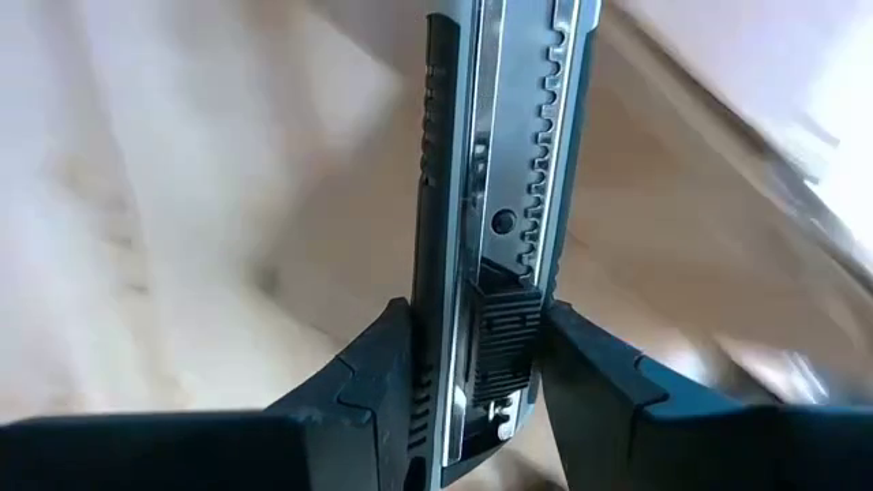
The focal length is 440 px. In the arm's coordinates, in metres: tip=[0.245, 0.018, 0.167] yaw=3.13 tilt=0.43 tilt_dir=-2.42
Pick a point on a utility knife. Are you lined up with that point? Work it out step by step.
Utility knife: at (498, 205)
Going straight down, the gripper lands at: (482, 319)
Offset right in the image ≈ -0.005 m, after correcting for the viewing angle (in raw pixels, the point is right of the landing spot)
Offset up in the image ≈ 0.028 m
Image right, in the arm's axes = (cos(yaw), sin(yaw)) = (cos(3.13), sin(3.13)) = (-1.000, 0.012)
Image up, in the arm's axes = (-sin(yaw), cos(yaw)) = (-0.012, -1.000)
Move = offset right × image right + offset up × image up = -0.005 × (-1.000, 0.012) + 0.028 × (-0.012, -1.000) = (0.005, -0.028) m
Target = tip + move = (0.245, 0.018) + (0.005, -0.028) = (0.250, -0.010) m
Distance to move = √(0.005² + (-0.028)²) = 0.028 m
Lined up (within 0.02 m)? 0.028 ≥ 0.02, so no
